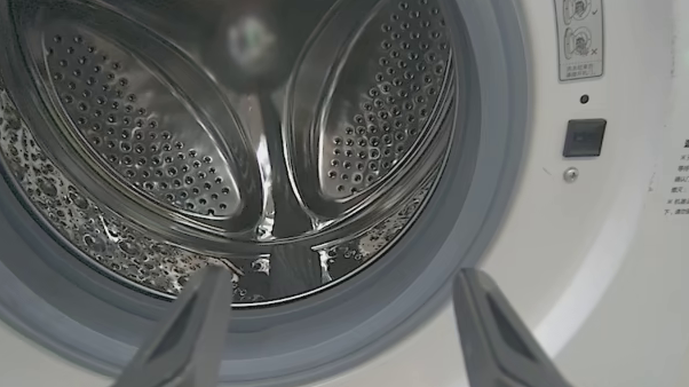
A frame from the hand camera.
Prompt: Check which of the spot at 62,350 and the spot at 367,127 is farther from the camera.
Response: The spot at 367,127.

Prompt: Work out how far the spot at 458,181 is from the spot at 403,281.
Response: 0.073 m.

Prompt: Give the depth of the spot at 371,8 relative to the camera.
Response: 0.593 m.

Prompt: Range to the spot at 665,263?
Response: 0.326 m.

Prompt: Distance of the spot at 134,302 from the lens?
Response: 0.342 m.

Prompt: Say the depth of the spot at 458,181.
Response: 0.318 m.

